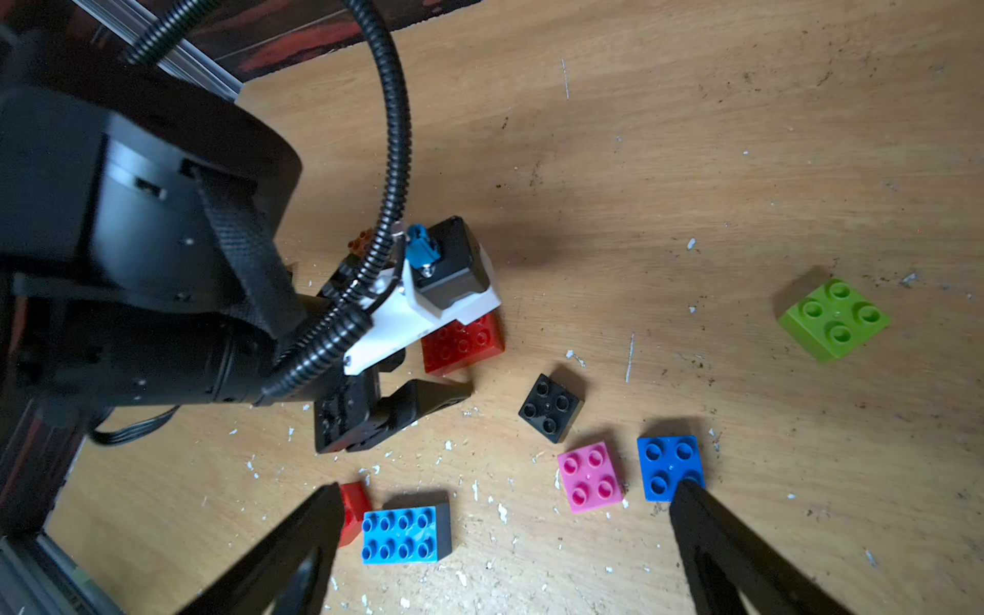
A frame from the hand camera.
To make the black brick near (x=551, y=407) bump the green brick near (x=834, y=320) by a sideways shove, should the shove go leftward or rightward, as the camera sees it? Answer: rightward
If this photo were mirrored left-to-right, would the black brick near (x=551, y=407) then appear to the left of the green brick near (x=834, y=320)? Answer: no
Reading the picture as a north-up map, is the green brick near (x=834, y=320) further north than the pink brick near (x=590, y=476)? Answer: yes
